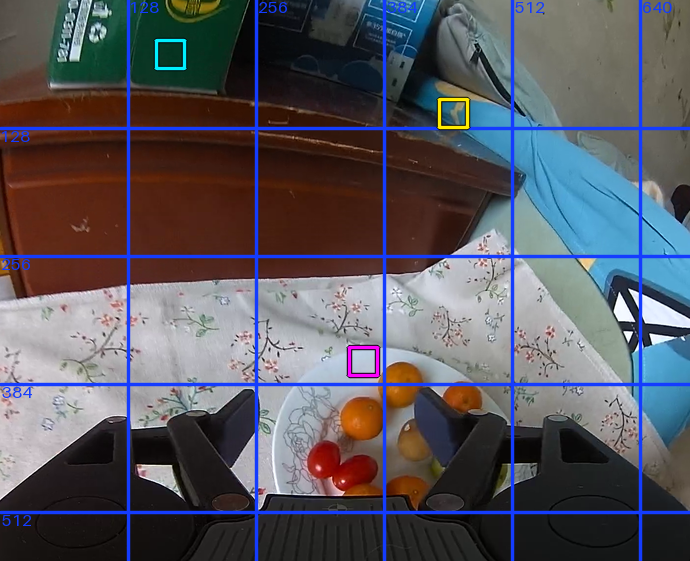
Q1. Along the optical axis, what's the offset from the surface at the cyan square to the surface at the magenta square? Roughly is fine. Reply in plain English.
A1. Looks like 123 millimetres.

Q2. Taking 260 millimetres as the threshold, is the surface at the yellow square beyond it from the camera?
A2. yes

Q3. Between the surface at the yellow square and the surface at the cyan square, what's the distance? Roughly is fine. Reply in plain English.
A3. 367 millimetres

